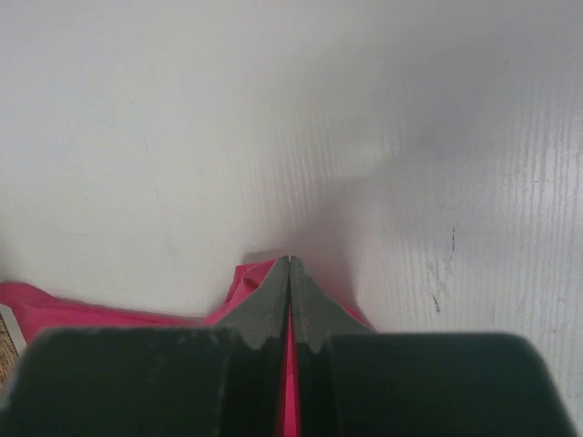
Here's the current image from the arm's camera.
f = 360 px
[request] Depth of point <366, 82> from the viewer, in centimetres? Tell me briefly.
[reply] Roughly 19.5 cm.
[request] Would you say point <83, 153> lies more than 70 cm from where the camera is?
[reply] No.
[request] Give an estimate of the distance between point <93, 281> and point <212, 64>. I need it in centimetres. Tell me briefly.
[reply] Looks like 28.1 cm.
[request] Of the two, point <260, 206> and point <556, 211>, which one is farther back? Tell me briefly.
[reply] Probably point <260, 206>.
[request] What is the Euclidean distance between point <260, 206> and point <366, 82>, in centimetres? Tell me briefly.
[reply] Around 10.8 cm, point to point.
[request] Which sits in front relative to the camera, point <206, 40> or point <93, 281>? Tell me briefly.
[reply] That's point <206, 40>.
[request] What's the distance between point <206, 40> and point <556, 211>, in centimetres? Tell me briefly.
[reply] It's about 22.6 cm.
